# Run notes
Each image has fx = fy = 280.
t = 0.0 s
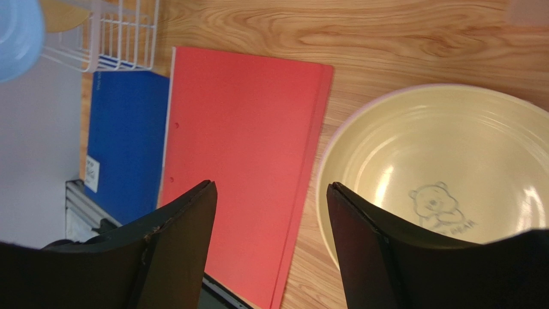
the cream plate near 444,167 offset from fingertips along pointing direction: 6.0 cm
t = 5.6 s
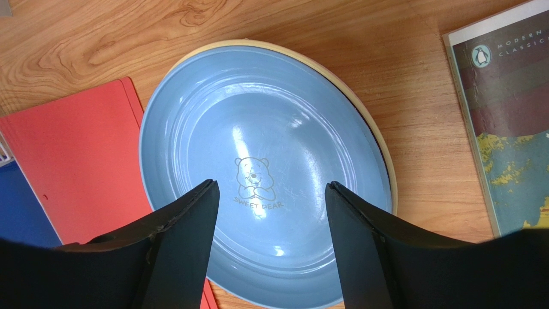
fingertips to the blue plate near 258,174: 6.4 cm
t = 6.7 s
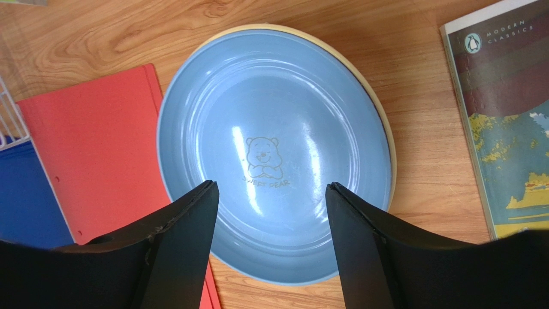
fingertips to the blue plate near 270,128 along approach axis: 7.5 cm
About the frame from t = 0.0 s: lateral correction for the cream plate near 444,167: 15.1 cm to the right
